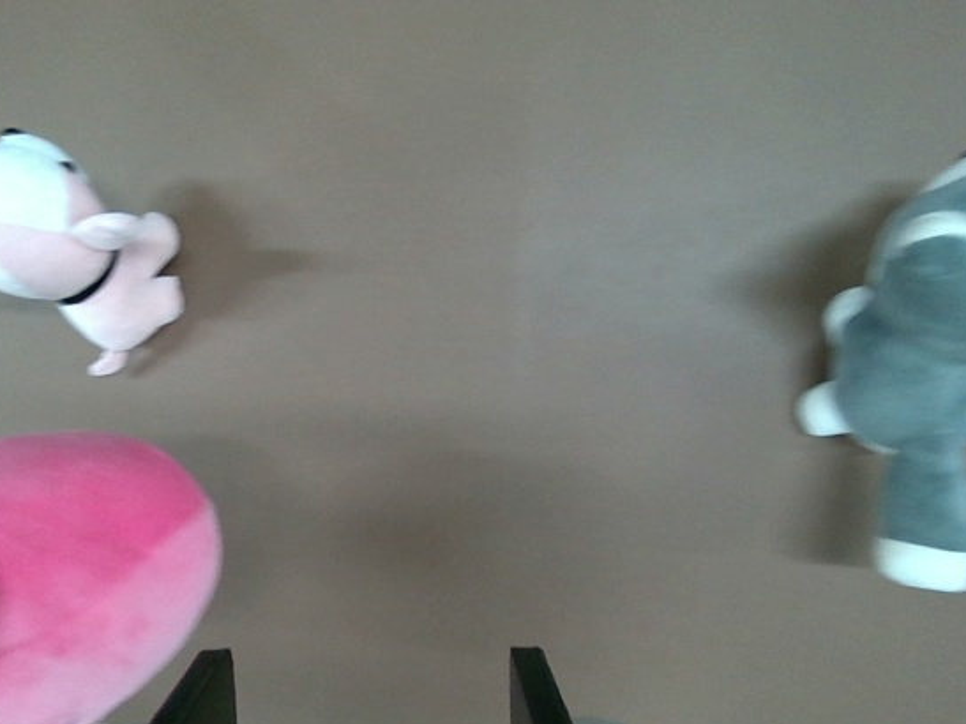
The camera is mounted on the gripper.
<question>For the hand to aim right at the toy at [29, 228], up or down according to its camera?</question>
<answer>Up.</answer>
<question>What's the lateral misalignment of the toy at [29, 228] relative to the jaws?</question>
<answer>25.1 centimetres left.</answer>
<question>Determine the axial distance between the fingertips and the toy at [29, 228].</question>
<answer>About 32.4 centimetres.</answer>
